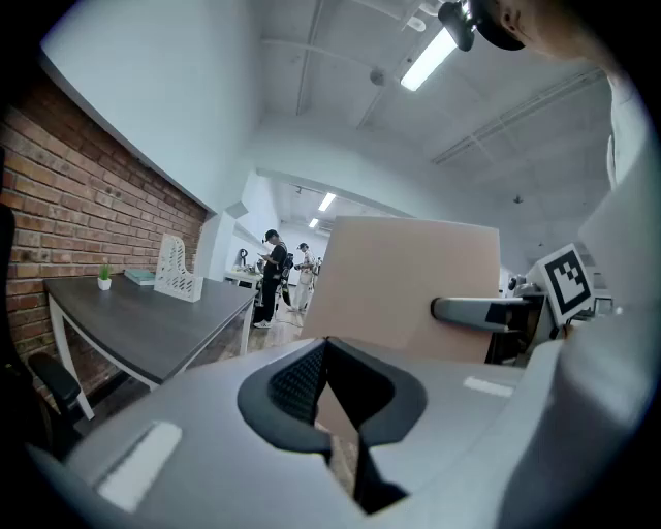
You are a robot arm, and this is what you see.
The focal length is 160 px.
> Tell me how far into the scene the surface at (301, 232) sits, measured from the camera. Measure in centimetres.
Somewhere near 523.8 cm.
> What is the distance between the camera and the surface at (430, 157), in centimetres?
It's about 222.0 cm away.
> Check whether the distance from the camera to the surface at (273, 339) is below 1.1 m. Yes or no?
No
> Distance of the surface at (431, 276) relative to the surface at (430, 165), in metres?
Around 3.180 m.
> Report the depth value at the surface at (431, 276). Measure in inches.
The depth is 6.8 in.
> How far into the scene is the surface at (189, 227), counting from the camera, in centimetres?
It's roughly 117.6 cm from the lens.
